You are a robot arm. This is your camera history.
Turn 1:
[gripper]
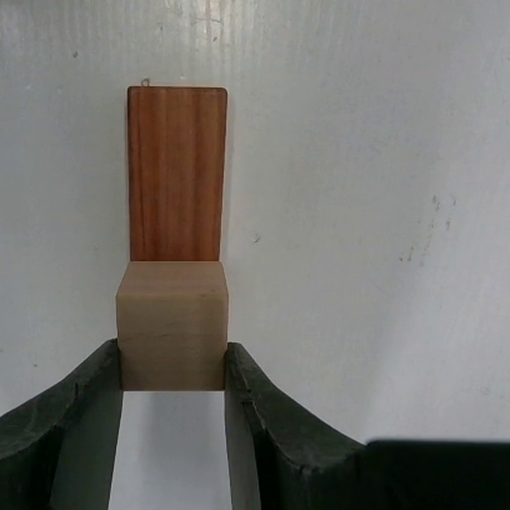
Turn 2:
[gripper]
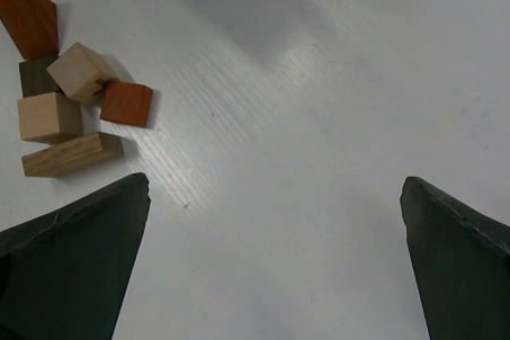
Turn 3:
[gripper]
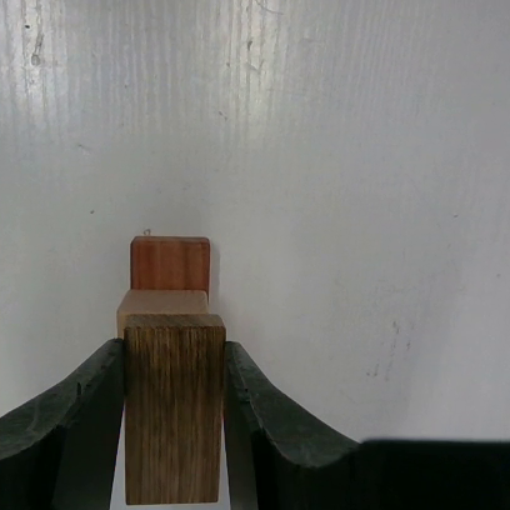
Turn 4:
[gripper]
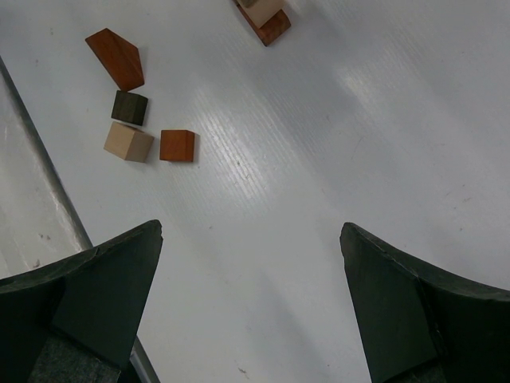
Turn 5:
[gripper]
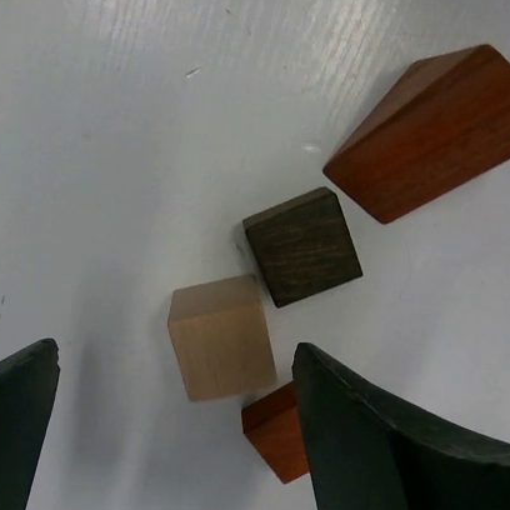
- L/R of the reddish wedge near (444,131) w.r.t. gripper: right
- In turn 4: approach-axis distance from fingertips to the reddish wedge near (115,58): 217 mm
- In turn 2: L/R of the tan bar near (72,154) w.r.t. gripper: left
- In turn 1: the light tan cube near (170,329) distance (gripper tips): 19 mm
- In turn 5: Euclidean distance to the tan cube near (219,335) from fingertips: 15 mm
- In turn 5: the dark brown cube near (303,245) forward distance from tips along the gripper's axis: 29 mm
